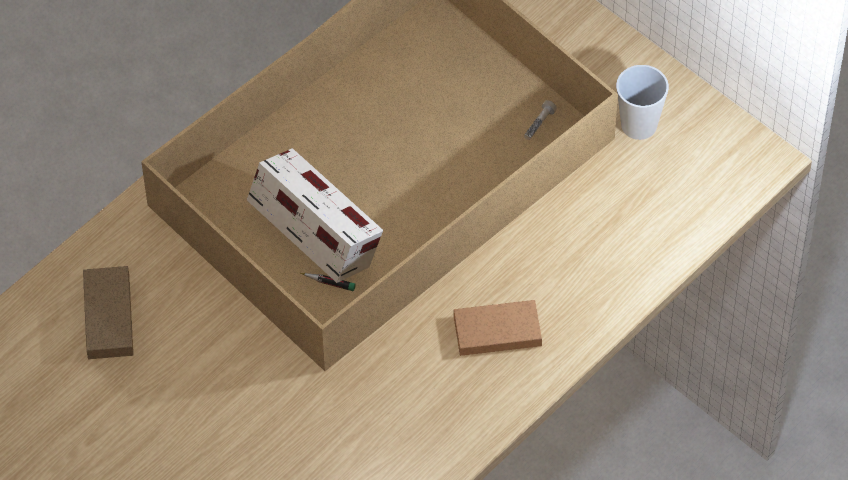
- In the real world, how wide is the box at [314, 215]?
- approx. 0.10m
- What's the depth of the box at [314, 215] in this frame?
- approx. 4.86m
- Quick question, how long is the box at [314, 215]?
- approx. 0.22m
